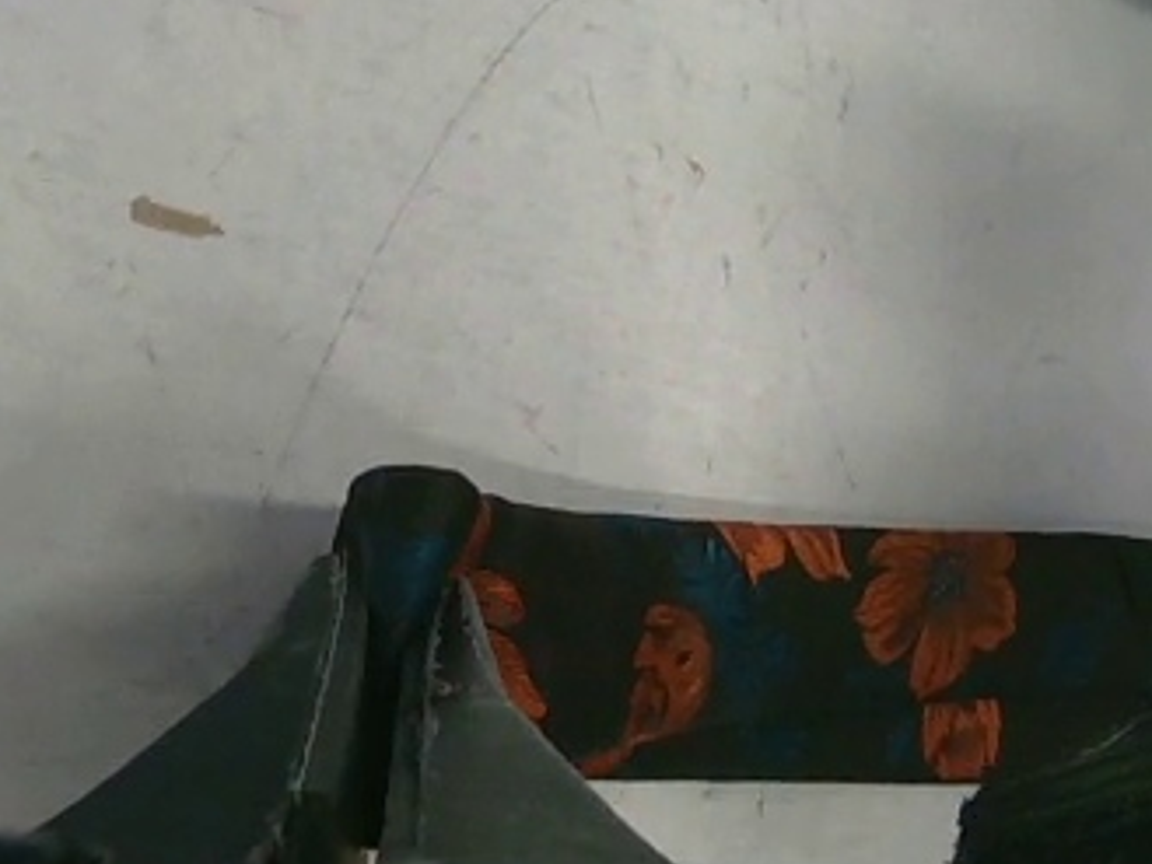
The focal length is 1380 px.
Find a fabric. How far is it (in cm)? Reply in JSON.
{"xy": [737, 652], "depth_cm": 22.0}
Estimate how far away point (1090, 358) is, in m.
0.283
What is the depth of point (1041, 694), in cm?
25.9
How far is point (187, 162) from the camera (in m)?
0.177
